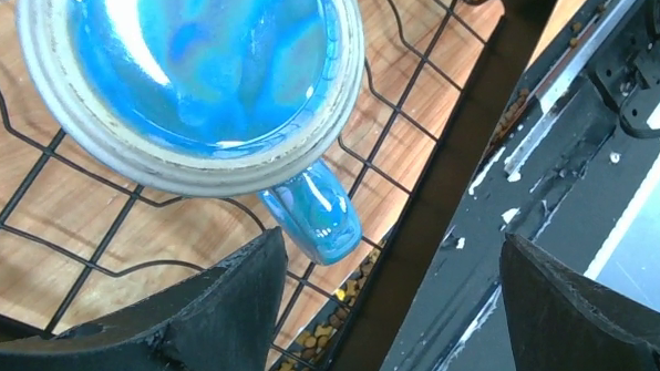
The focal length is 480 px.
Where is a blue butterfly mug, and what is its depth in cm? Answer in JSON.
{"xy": [191, 33], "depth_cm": 12.0}
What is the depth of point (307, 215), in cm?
15.0
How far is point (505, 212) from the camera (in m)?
0.328
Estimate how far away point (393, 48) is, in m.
0.292
